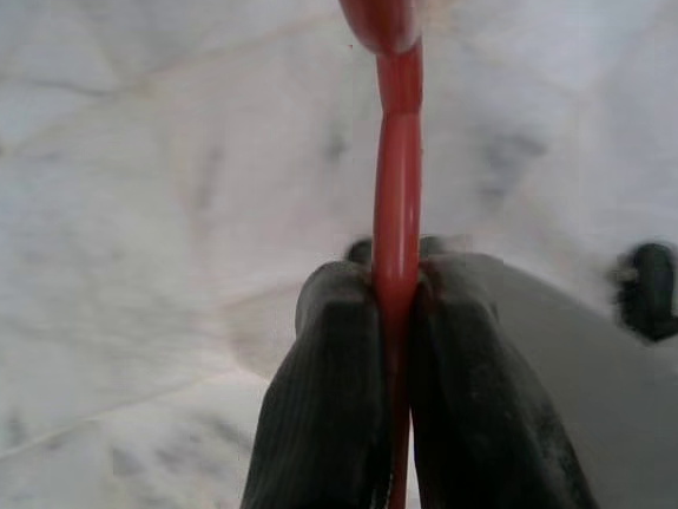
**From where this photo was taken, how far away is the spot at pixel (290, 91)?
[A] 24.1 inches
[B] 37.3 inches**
[A] 24.1 inches

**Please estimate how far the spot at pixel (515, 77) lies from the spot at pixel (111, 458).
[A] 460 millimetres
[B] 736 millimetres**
[B] 736 millimetres

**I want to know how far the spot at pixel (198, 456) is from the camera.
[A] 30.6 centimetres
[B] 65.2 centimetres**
[B] 65.2 centimetres

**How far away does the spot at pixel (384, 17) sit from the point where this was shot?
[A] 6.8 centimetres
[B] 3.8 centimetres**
[A] 6.8 centimetres

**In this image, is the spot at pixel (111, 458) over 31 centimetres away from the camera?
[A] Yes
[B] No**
[A] Yes

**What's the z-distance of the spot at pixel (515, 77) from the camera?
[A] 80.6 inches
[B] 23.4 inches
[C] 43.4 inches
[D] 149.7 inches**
[B] 23.4 inches

